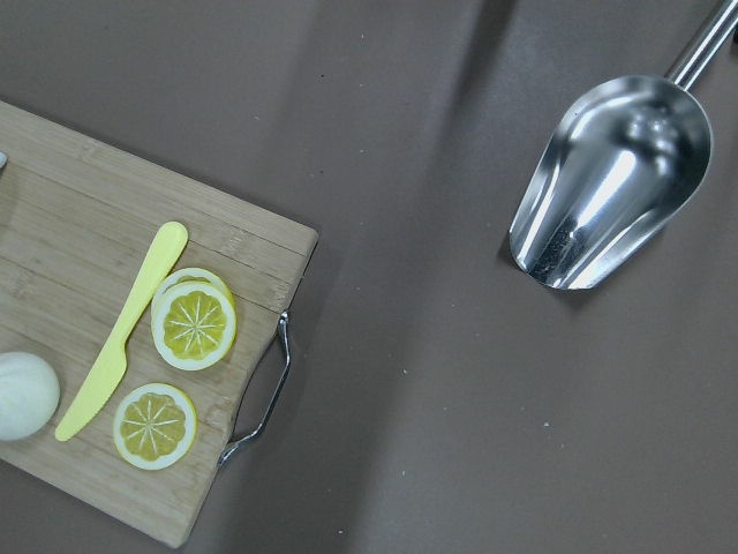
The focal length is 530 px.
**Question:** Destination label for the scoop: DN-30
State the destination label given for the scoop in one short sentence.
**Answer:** The scoop's destination label is DN-30.

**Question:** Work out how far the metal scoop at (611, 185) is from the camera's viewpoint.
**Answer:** 35.4 cm

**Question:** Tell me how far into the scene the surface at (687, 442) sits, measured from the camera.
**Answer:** 35.9 cm

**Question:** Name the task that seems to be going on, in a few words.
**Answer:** Food preparation, perhaps slicing lemons

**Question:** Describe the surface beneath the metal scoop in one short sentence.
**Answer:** It is a plain, dark grey-brown surface with a few small specks on it.

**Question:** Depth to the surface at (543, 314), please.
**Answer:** 37.7 cm

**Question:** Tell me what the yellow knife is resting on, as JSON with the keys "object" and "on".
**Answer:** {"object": "yellow knife", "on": "wooden cutting board"}

